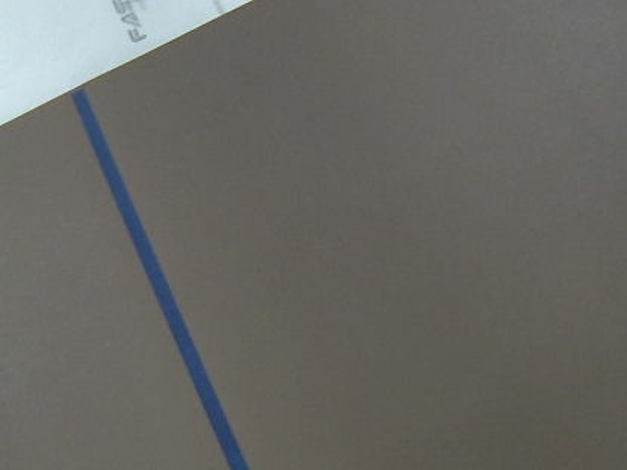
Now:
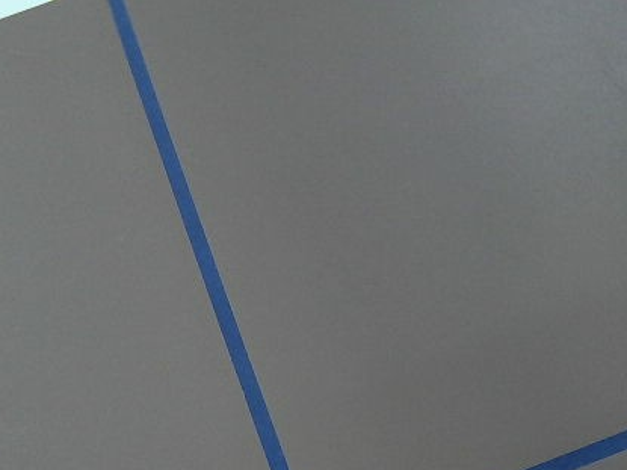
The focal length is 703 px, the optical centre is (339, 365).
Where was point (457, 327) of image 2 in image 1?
[450, 402]
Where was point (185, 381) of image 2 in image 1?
out of view
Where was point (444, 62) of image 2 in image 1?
[415, 128]
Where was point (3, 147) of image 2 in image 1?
out of view
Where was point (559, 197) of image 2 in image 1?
[545, 255]
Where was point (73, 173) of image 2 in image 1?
[58, 281]
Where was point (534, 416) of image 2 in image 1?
out of view
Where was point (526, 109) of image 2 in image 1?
[503, 167]
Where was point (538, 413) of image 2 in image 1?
out of view
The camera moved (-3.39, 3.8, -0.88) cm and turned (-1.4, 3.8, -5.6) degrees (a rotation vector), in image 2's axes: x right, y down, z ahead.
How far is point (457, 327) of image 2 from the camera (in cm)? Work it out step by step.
In image 1: (450, 402)
Lens distortion: small
Corrected for the turn = (450, 402) rotated by (1.4, -3.8, 5.6) degrees = (399, 393)
Disparity in y = 393 - 327 = 66 px
Pixels from centre = 393 - 365 = 28 px
Depth = (focal length * move down - pixels from centre * move ahead) / disparity = (703 * 3.8 - 28 * (-0.88)) / 66 = (2671.4 - (-24.64)) / 66 = 2696.04 / 66 = 40.8 cm
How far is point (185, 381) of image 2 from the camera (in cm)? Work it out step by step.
In image 1: out of view, so can't triangulate
Depth by eye: about 40.9 cm
